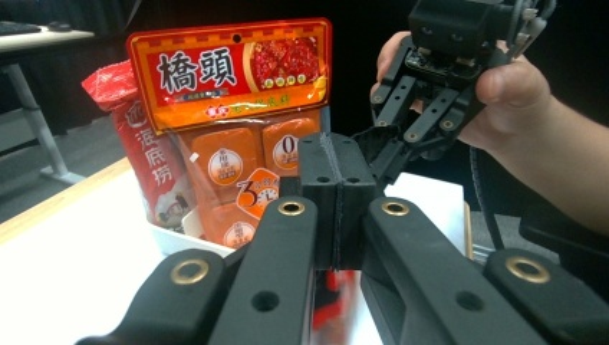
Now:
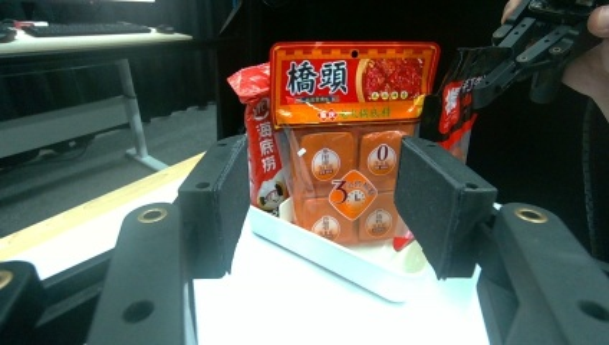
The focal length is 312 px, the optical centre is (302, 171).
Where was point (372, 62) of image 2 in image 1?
[259, 46]
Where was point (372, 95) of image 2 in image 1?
[266, 83]
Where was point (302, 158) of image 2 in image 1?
[196, 164]
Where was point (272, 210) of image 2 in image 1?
[179, 225]
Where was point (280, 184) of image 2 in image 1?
[182, 195]
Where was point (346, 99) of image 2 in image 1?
[237, 91]
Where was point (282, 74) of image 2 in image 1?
[150, 70]
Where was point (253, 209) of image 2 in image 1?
[154, 228]
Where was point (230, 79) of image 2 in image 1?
[85, 83]
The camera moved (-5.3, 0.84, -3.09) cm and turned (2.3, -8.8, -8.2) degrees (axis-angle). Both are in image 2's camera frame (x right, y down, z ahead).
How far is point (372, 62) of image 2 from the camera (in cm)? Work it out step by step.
Same point in image 1: (259, 46)
Lens distortion: small
Without the rotation = (259, 46) rotated by (-2.3, 8.8, 8.2) degrees = (324, 60)
Parallax in x = 324 - 372 = -48 px
Pixels from centre = 324 - 302 = 22 px
Depth = (focal length * move right - pixels from centre * move ahead) / parallax = (312 * (-5.3) - 22 * (-3.09)) / (-48) = (-1653.6 - (-67.98)) / (-48) = -1585.62 / (-48) = 33.0 cm
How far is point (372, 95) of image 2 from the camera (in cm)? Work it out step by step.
Same point in image 1: (266, 83)
Lens distortion: small
Without the rotation = (266, 83) rotated by (-2.3, 8.8, 8.2) degrees = (326, 96)
Parallax in x = 326 - 372 = -46 px
Pixels from centre = 326 - 302 = 24 px
Depth = (focal length * move right - pixels from centre * move ahead) / parallax = (312 * (-5.3) - 24 * (-3.09)) / (-46) = (-1653.6 - (-74.16)) / (-46) = -1579.44 / (-46) = 34.3 cm
